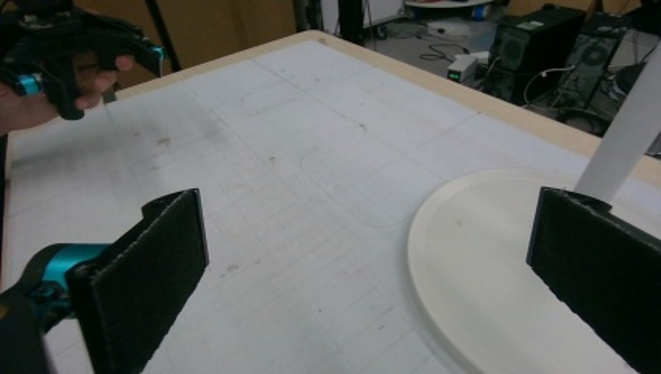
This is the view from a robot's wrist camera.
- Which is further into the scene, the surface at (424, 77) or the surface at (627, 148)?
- The surface at (424, 77).
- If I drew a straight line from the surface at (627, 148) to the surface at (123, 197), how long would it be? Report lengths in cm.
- 41.3 centimeters.
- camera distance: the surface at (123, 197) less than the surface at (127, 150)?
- Yes.
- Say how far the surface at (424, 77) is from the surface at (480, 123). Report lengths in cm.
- 16.3 centimeters.
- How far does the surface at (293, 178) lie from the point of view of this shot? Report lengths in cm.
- 35.1 centimeters.
